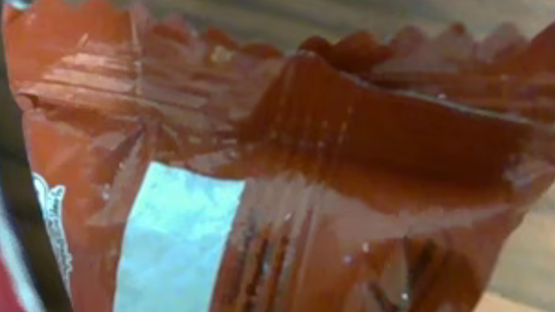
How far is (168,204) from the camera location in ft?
0.228

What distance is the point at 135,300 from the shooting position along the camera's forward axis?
0.068 metres

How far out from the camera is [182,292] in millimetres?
67

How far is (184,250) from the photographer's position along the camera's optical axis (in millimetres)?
68

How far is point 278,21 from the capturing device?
13.3cm

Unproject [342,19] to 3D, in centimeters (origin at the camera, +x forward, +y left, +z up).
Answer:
(13.7, -1.4, 3.0)

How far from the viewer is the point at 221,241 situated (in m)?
0.067

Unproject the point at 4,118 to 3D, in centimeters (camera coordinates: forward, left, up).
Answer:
(12.0, 5.7, 0.8)

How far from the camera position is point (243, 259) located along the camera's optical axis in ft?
0.217

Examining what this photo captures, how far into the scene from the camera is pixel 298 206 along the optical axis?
0.066 meters

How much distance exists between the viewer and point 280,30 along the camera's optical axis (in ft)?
0.437
